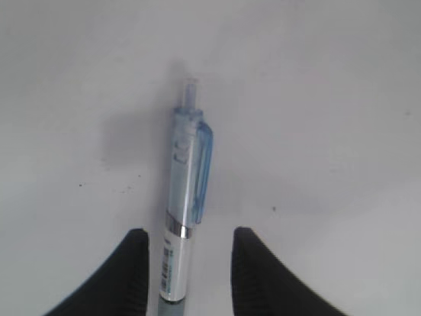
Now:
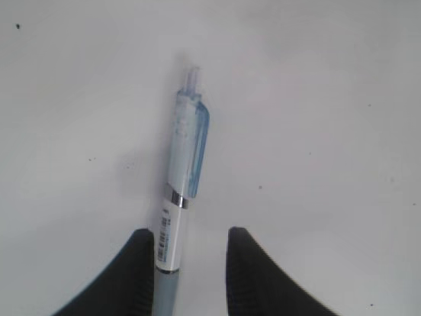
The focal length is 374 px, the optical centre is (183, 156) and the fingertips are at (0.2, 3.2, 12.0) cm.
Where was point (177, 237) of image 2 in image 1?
[181, 268]
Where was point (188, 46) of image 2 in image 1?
[184, 53]
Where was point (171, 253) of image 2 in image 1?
[176, 284]
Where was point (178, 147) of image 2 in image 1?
[178, 175]
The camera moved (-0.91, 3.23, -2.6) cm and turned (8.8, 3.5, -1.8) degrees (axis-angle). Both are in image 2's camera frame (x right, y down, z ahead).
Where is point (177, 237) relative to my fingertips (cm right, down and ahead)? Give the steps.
In image 1: (181, 268)
Lens distortion: small
With the camera's turn undone = (181, 268) rotated by (-8.8, -3.5, 1.8) degrees = (153, 334)
Shift in y = 334 - 237 = 97 px
Pixels from centre = 334 - 156 = 178 px
Depth = (focal length * move down - pixels from centre * move ahead) / shift = (374 * 3.23 - 178 * (-2.6)) / 97 = (1208.02 - (-462.8)) / 97 = 1670.82 / 97 = 17.2 cm
Right of the camera = (x - centre x) * depth / focal length = (177 - 183) * 17.2 / 374 = -0.3 cm
Down from the camera = (y - centre y) * depth / focal length = (237 - 156) * 17.2 / 374 = 3.7 cm
From the fingertips = (right, down, depth) - fingertips = (-0.3, 3.7, 17.2) - (0.2, 3.2, 12.0) = (-0.5, 0.5, 5.2) cm
Is that point where the fingertips would close? no
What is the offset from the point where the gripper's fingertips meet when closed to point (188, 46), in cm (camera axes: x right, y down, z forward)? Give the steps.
In image 1: (184, 53)
Lens distortion: small
With the camera's turn undone = (184, 53) rotated by (-8.8, -3.5, 1.8) degrees = (164, 112)
Shift in y = 112 - 46 = 66 px
Pixels from centre = 112 - 156 = -44 px
Depth = (focal length * move down - pixels from centre * move ahead) / shift = (374 * 3.23 - (-44) * (-2.6)) / 66 = (1208.02 - 114.4) / 66 = 1093.62 / 66 = 16.6 cm
Right of the camera = (x - centre x) * depth / focal length = (188 - 183) * 16.6 / 374 = 0.2 cm
Down from the camera = (y - centre y) * depth / focal length = (46 - 156) * 16.6 / 374 = -4.9 cm
From the fingertips = (right, down, depth) - fingertips = (0.2, -4.9, 16.6) - (0.2, 3.2, 12.0) = (0.0, -8.1, 4.6) cm
Is that point where the fingertips would close? no
